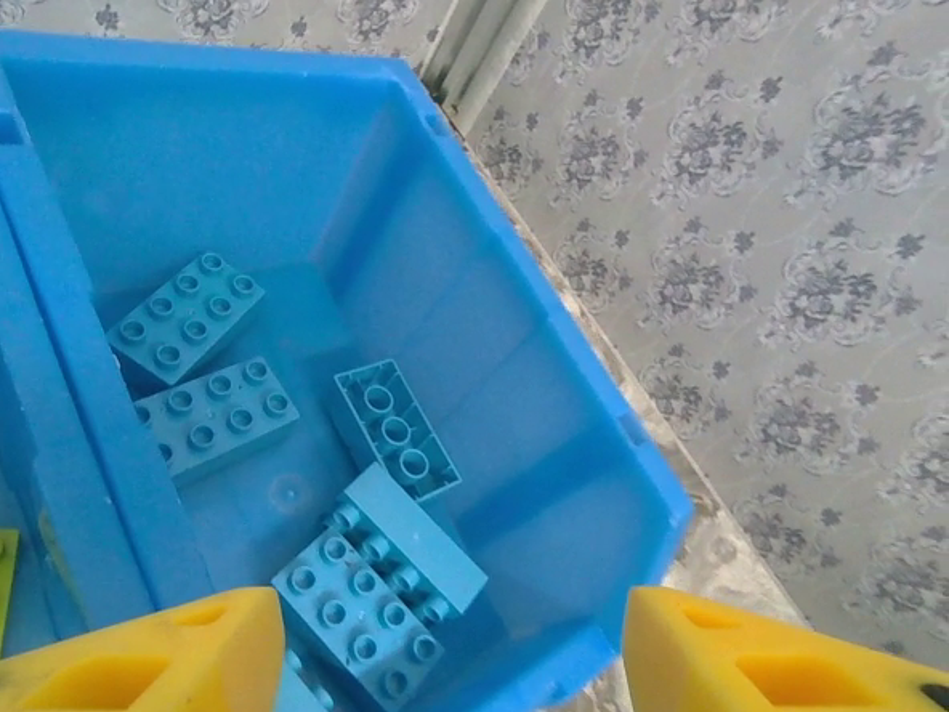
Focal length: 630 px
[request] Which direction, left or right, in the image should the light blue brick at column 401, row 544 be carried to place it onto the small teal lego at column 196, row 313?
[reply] left
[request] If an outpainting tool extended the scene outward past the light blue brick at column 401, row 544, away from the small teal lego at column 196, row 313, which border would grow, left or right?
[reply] right
